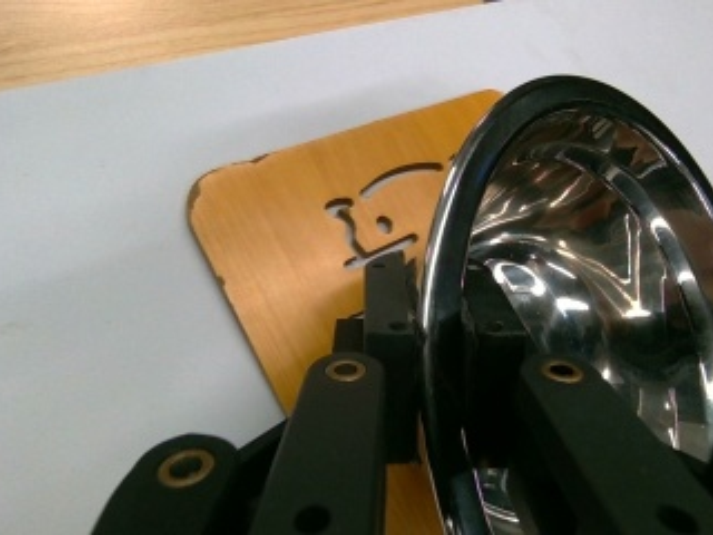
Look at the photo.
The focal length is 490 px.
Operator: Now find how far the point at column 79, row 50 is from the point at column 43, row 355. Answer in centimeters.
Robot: 10.8 centimeters.
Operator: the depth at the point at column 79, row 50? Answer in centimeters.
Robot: 16.8 centimeters.
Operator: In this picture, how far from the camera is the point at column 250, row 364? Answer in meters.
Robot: 0.133 meters.
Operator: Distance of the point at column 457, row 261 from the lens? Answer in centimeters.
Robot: 8.1 centimeters.
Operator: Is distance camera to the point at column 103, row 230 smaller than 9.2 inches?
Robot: Yes.
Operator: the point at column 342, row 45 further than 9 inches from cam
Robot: No.
